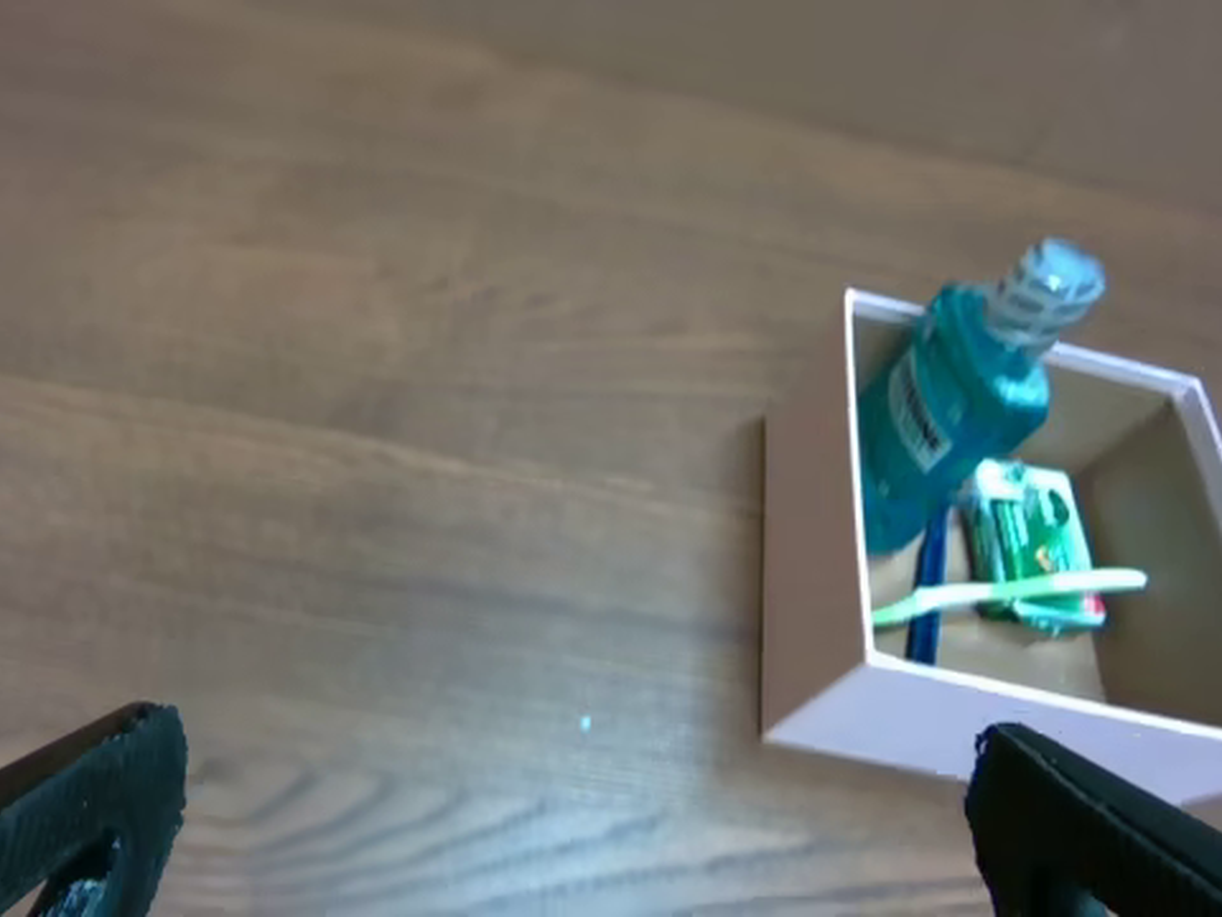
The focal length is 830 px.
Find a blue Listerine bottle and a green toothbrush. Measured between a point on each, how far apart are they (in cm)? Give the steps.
Blue Listerine bottle: pixel (958, 398), depth ≈ 34.1 cm
Green toothbrush: pixel (930, 599), depth ≈ 40.2 cm
Gap in the image plane ≈ 9.5 cm
Depth gap = 40.2 - 34.1 = 6.1 cm
Distance = √(gap in the image plane² + depth gap²) = √(9.5² + 6.1²) = 11.3 cm
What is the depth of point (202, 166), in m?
0.494
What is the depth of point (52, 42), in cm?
53.0
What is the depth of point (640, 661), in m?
0.376
